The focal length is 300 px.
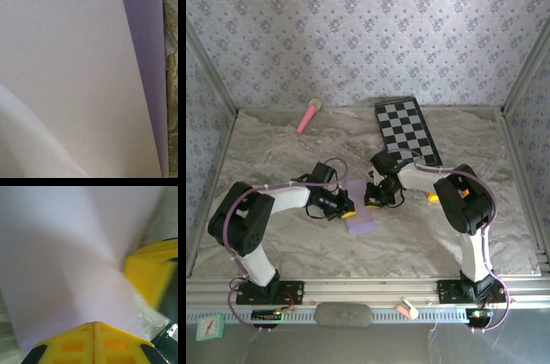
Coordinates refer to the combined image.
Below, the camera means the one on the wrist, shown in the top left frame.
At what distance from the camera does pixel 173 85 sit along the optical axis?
2.51 inches

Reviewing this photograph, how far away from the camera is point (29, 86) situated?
0.095 metres

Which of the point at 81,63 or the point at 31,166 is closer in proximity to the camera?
the point at 81,63

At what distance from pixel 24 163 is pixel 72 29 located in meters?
0.065

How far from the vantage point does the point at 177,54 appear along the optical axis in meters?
0.060

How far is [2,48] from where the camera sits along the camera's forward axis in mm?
95

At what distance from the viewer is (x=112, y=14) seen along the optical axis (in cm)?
6.5

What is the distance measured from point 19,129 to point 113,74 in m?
0.052

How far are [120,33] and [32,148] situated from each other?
61 millimetres

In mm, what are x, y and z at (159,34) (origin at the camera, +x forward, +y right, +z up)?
(60, 15, 11)

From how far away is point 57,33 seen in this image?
78 millimetres

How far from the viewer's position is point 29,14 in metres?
0.081

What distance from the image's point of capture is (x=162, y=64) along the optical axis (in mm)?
63

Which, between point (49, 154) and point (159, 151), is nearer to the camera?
point (159, 151)

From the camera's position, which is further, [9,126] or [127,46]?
[9,126]

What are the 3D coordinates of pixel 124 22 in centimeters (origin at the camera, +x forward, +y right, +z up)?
(6.4, 0.8, 1.4)
